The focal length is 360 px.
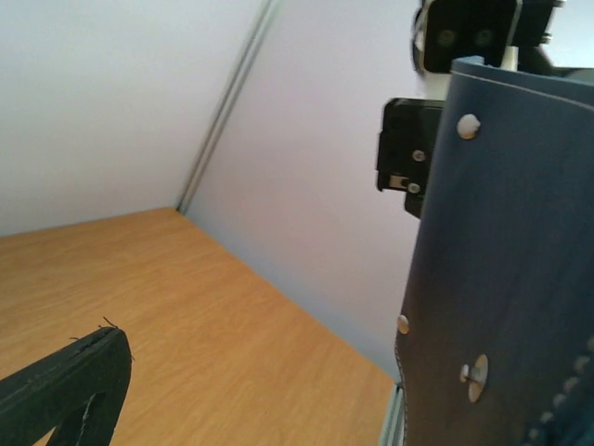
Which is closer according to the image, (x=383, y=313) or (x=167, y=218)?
(x=383, y=313)

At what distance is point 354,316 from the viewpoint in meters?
0.87

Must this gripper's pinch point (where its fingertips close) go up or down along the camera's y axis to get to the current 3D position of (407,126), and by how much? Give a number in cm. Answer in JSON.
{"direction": "up", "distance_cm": 8.9}

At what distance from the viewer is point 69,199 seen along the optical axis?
27.06 inches

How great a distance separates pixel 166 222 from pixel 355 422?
1.989 ft

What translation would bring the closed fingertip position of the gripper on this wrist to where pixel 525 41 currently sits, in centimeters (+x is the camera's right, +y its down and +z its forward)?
(11.8, -12.5, 8.9)

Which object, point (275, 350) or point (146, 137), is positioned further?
point (146, 137)

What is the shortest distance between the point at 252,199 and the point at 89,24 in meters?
0.49

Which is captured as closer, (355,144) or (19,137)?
(19,137)

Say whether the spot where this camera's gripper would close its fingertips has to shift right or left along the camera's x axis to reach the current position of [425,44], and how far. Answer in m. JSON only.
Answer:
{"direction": "right", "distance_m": 0.070}

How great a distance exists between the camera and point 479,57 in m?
0.19

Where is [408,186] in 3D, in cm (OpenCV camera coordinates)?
(7.3, -2.1, 23.0)

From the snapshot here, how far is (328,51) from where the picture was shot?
2.599ft

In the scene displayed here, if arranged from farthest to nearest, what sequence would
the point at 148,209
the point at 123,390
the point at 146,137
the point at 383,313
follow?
the point at 148,209 > the point at 383,313 > the point at 146,137 > the point at 123,390

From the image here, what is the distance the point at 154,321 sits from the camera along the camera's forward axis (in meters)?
0.61

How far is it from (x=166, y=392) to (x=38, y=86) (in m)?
0.48

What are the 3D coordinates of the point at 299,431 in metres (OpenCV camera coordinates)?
(0.008, 0.330, 0.564)

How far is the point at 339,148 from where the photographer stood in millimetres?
817

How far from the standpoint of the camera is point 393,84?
752mm

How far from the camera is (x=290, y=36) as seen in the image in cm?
81.8

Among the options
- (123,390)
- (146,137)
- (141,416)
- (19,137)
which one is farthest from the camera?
(146,137)

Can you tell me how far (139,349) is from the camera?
0.55m

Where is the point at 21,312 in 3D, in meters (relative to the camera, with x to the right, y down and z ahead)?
(-0.385, 0.131, 0.509)

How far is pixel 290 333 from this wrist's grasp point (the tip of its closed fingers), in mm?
697

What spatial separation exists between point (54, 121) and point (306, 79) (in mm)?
505

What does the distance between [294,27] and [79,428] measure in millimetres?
875

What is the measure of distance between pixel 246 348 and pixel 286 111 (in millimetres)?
527
